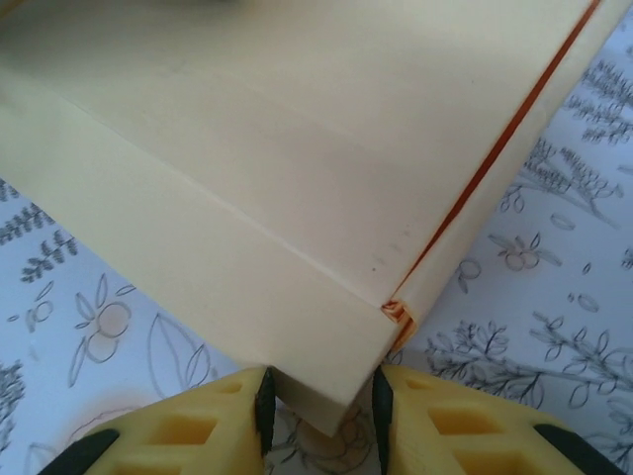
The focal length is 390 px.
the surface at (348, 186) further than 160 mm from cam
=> no
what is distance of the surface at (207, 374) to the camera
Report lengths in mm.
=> 105 mm
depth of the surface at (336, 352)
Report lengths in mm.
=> 83 mm
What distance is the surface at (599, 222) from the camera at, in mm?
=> 109 mm
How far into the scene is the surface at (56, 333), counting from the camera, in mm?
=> 115 mm
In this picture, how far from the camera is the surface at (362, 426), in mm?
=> 96 mm
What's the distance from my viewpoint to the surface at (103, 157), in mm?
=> 98 mm
